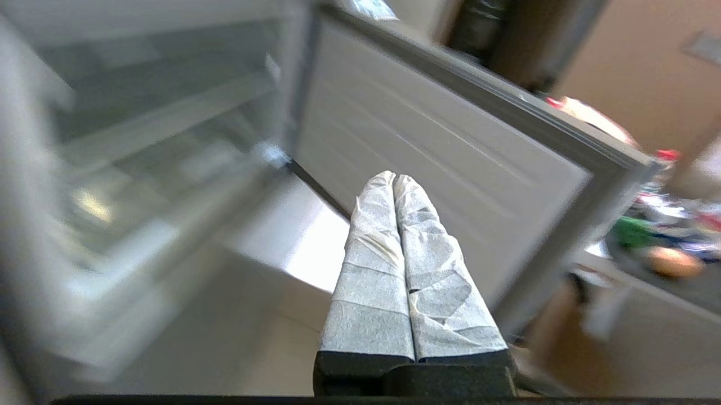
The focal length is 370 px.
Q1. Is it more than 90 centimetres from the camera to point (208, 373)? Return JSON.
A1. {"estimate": false}

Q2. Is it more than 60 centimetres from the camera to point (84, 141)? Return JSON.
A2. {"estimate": false}

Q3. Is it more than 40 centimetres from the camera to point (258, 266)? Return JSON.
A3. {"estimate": true}

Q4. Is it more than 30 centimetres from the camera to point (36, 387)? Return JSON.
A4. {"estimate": true}

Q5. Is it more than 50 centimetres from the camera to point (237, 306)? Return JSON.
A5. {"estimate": true}

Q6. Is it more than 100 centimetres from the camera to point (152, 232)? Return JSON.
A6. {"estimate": false}

